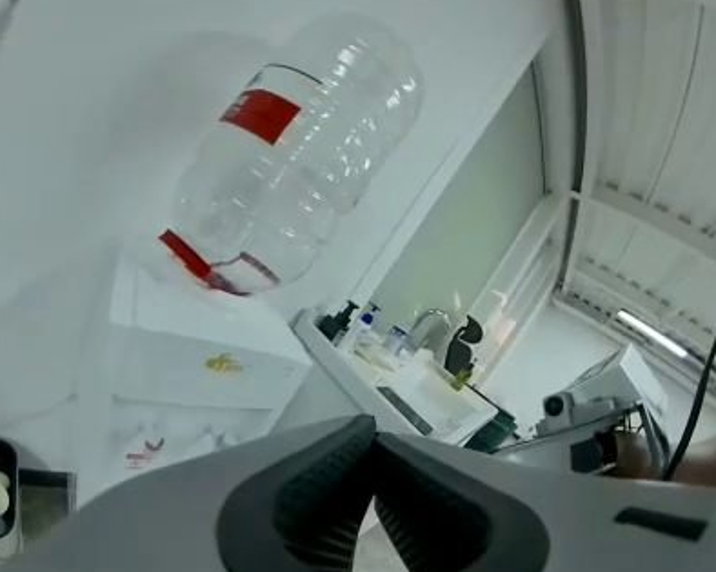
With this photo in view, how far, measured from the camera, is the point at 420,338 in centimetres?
117.1

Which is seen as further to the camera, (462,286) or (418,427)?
(462,286)

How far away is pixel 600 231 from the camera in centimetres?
254.6

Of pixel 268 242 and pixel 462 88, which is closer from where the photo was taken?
pixel 268 242

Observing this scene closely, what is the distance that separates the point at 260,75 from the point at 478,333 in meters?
1.999

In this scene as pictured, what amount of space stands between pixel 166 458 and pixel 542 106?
2379 mm

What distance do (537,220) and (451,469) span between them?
2.749m

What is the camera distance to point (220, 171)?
0.310 meters

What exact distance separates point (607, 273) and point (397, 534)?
15.176 ft

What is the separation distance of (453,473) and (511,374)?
5.347 metres

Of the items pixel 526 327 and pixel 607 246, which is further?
pixel 526 327

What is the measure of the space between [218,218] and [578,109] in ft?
7.538

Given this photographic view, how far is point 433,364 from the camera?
1.492 metres

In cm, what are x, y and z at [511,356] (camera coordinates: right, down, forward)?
(255.5, 116.9, 409.5)

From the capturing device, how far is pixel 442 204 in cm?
121.0

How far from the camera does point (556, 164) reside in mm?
1864

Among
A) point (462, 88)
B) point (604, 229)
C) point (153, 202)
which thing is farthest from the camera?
point (604, 229)

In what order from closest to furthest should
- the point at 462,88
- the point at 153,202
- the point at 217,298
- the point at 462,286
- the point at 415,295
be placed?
the point at 217,298 → the point at 153,202 → the point at 462,88 → the point at 415,295 → the point at 462,286

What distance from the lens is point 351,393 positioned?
1.998 feet

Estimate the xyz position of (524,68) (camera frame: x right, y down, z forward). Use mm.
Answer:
(696, -952, 893)

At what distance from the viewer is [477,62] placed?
28.74 inches

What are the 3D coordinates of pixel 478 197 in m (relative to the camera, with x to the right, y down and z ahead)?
(0.665, -0.502, 1.415)

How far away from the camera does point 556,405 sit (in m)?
0.188
